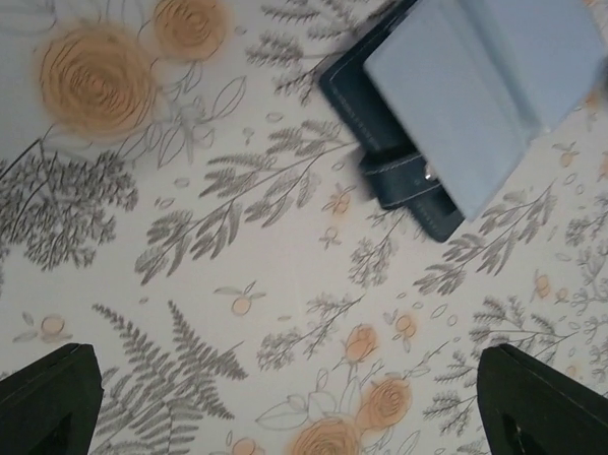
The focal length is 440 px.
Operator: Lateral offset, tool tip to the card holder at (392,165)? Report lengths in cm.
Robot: 4.5 cm to the right
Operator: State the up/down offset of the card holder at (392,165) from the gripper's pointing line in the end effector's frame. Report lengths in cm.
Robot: 0.8 cm up
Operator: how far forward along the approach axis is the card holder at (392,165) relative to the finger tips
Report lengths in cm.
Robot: 11.3 cm
